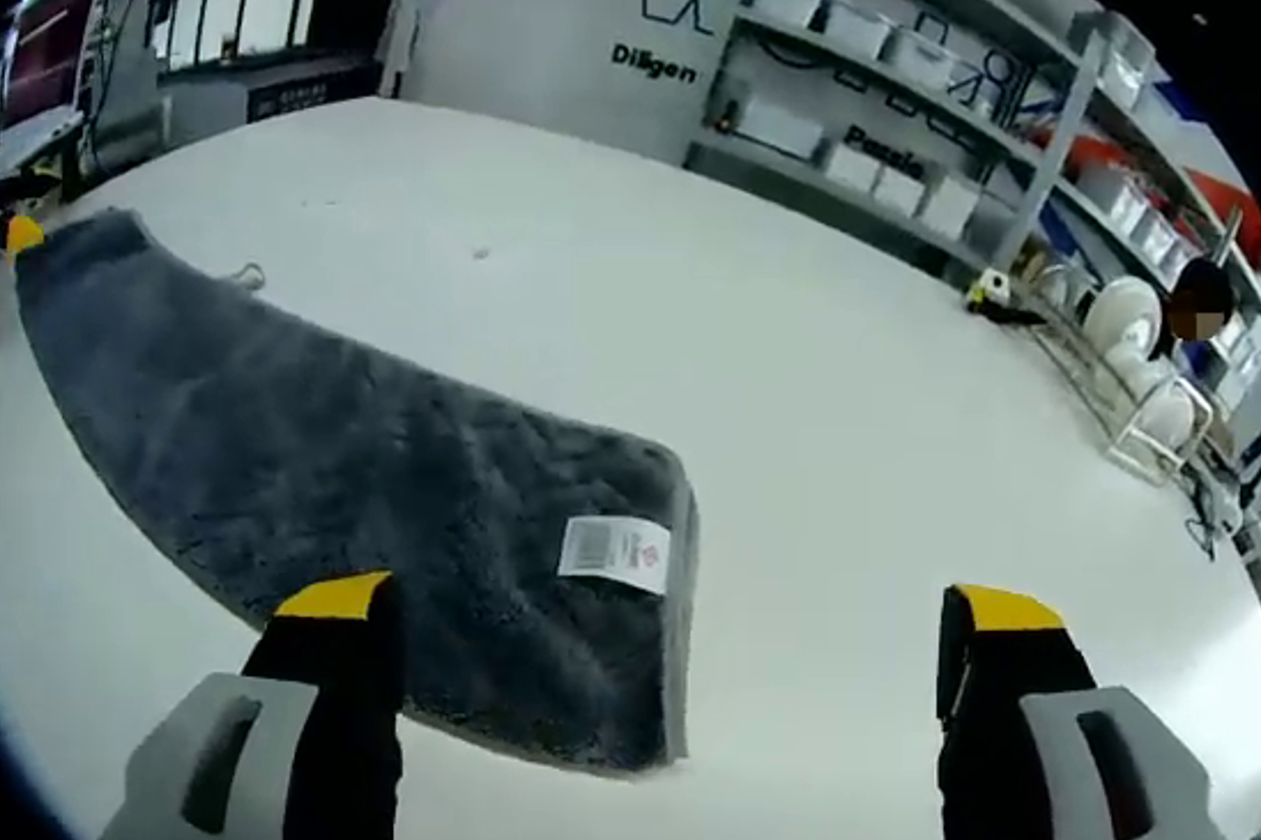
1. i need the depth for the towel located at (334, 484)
18.3 cm
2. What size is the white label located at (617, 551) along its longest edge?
4.6 cm
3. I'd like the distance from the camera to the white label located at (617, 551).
19.3 cm
